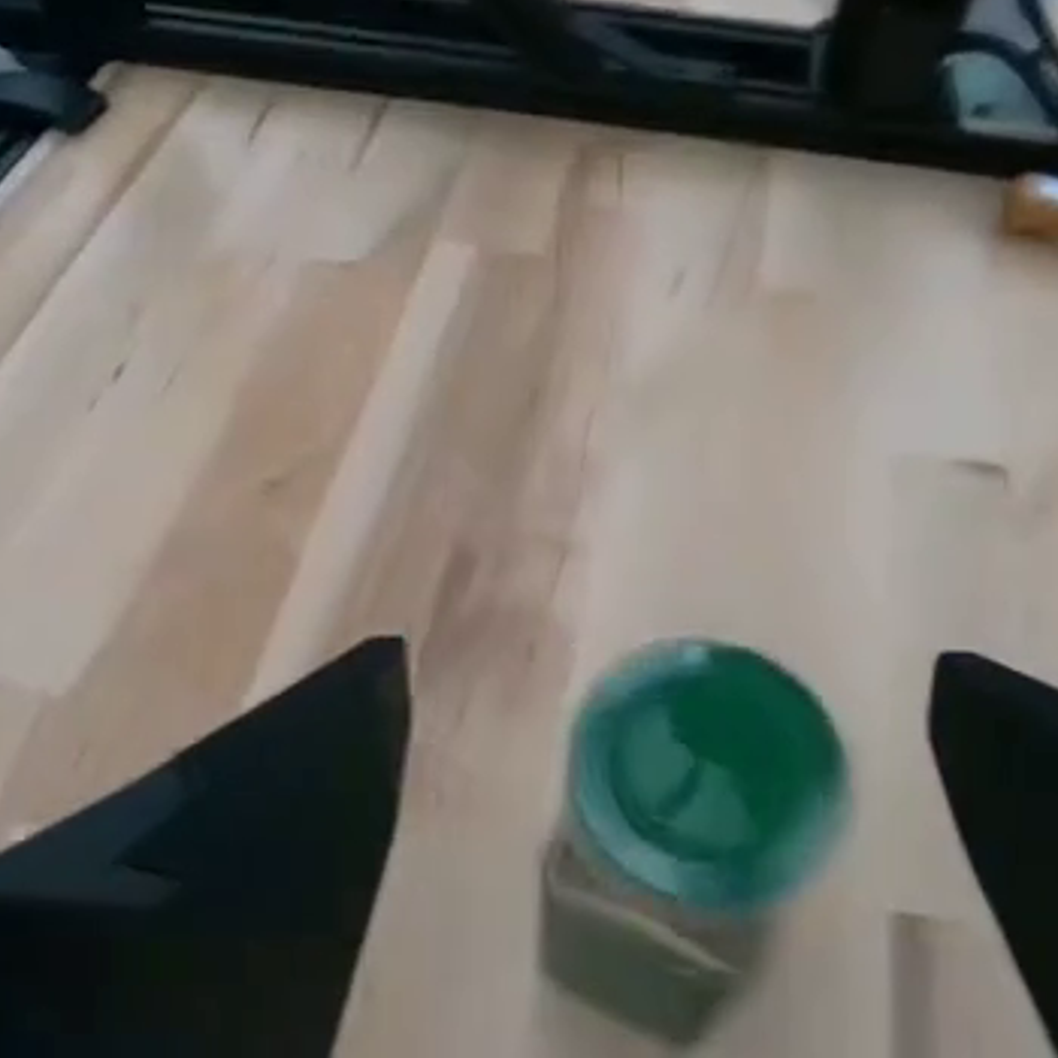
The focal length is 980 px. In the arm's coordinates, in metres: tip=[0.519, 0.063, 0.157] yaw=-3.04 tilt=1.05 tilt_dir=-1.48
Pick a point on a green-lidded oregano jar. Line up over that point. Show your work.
Green-lidded oregano jar: pixel (684, 826)
Where the gripper would land: (644, 857)
Offset right in the picture ≈ 0.006 m
Offset up in the picture ≈ 0.004 m
Picture right, in the arm's axes = (cos(yaw), sin(yaw)) = (cos(-3.04), sin(-3.04)) = (-0.995, -0.101)
Picture up, in the arm's axes = (-sin(yaw), cos(yaw)) = (0.101, -0.995)
Move = offset right × picture right + offset up × picture up = 0.006 × (-0.995, -0.101) + 0.004 × (0.101, -0.995) = (-0.006, -0.005) m
Goal = tip + move = (0.519, 0.063) + (-0.006, -0.005) = (0.513, 0.058) m
Length of the move = √((-0.006)² + (-0.005)²) = 0.008 m
Lined up before moving (within 0.02 m)? 0.008 < 0.02, so yes
